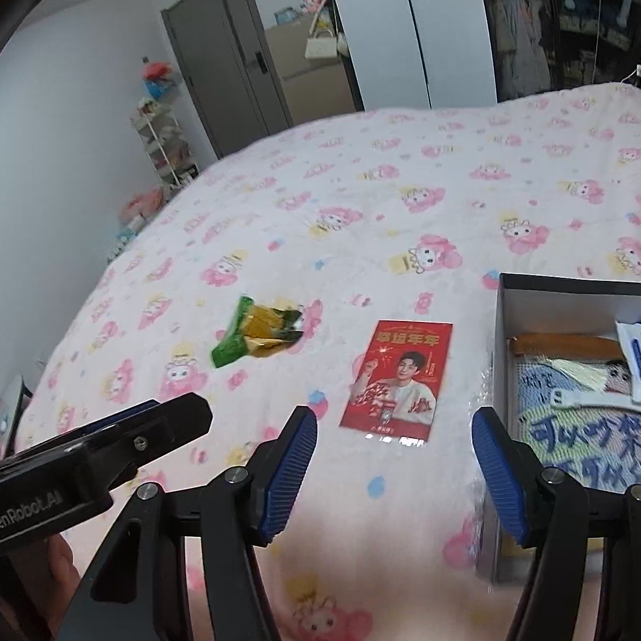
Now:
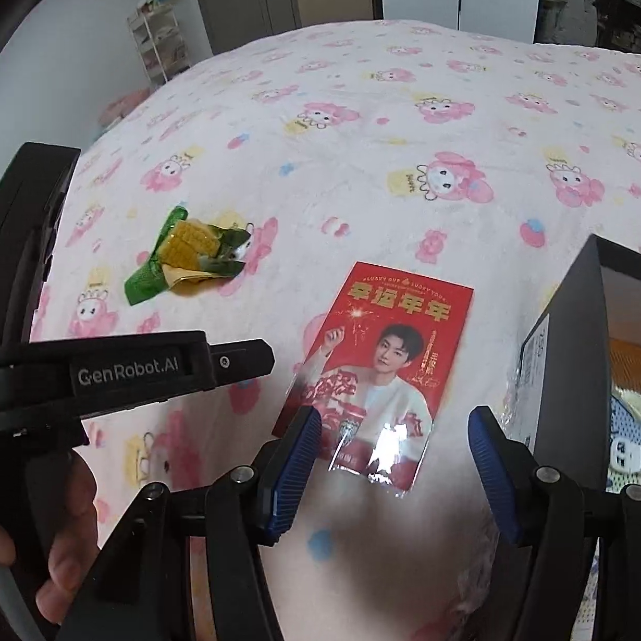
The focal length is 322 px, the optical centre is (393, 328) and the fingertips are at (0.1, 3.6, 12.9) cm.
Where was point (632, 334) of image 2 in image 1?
[556, 327]
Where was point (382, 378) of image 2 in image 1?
[403, 382]
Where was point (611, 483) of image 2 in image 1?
[554, 416]
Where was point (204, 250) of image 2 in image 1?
[274, 324]
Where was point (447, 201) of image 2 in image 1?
[431, 272]
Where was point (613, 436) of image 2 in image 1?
[551, 389]
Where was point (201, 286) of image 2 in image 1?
[274, 349]
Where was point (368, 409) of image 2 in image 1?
[397, 401]
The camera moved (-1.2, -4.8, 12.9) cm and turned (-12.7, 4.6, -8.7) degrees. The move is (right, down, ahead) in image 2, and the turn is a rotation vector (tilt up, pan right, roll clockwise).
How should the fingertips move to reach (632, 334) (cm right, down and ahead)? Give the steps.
In image 1: (556, 327)
Lens distortion: too large to triangulate
Depth by eye ≈ 16.1 cm
Right of the camera ≈ 15.0 cm
Down from the camera ≈ 0.4 cm
From the fingertips = (right, down, depth) − fingertips = (15.0, 0.4, 16.1) − (0.1, 3.6, 12.9) = (14.9, -3.2, 3.2) cm
Between the fingers? no
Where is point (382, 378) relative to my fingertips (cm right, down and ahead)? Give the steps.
In image 1: (403, 382)
Lens distortion: small
Without the rotation = (403, 382) rotated by (12.7, -4.6, 8.7) degrees = (374, 309)
Shift in y = 309 − 378 = -69 px
Pixels from centre = 309 − 328 = -19 px
Depth = (focal length × move down − pixels from centre × move ahead) / shift = (322 × (-4.8) − (-19) × 12.9) / (-69) = (-1545.6 − (-245.1)) / (-69) = -1300.5 / (-69) = 18.8 cm
Right of the camera = (x − centre x) × depth / focal length = (382 − 393) × 18.8 / 322 = -0.6 cm
Down from the camera = (y − centre y) × depth / focal length = (378 − 328) × 18.8 / 322 = 2.9 cm
From the fingertips = (right, down, depth) − fingertips = (-0.6, 2.9, 18.8) − (0.1, 3.6, 12.9) = (-0.7, -0.7, 5.9) cm
Between the fingers? no
